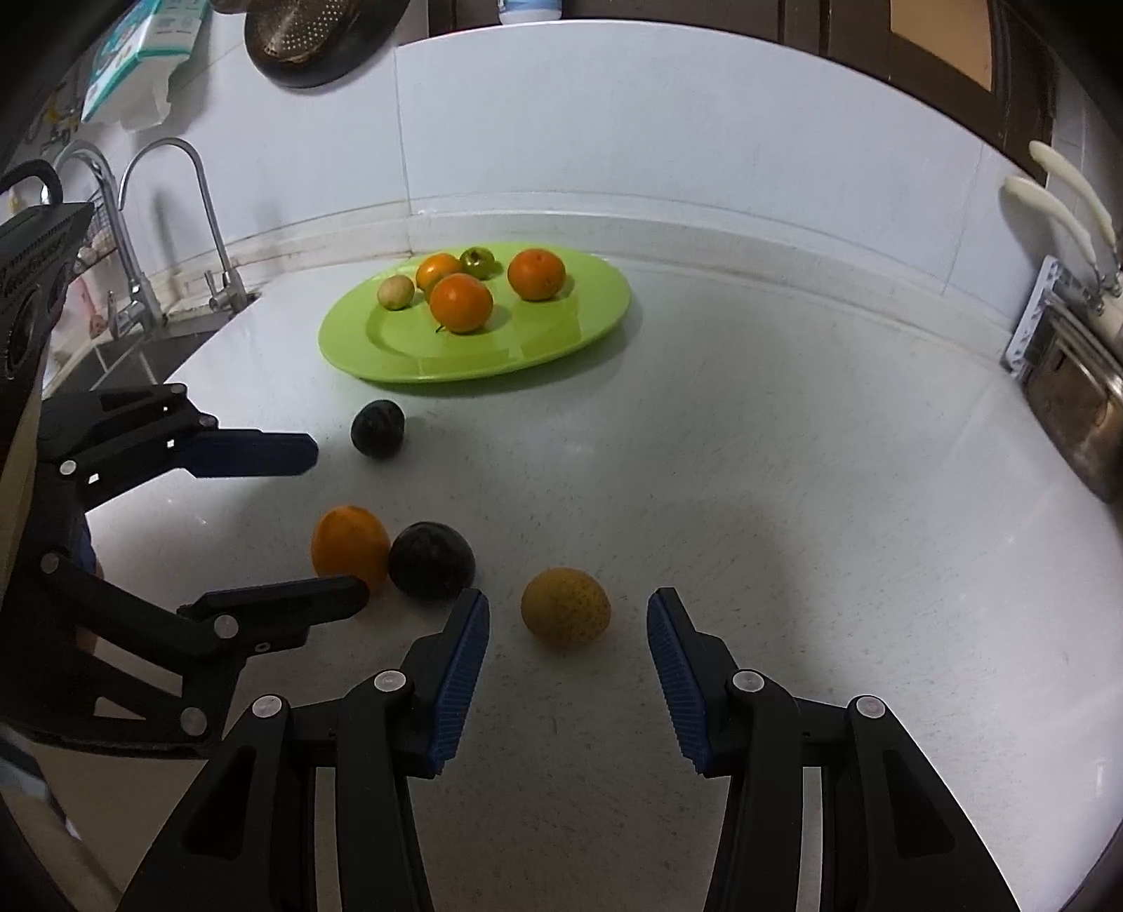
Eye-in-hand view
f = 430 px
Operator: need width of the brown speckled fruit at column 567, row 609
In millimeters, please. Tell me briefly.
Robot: Looks like 27 millimetres.
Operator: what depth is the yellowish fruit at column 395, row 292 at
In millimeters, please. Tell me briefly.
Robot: Roughly 279 millimetres from the viewpoint.
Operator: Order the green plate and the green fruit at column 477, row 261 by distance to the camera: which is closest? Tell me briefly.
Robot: The green plate is the nearer one.
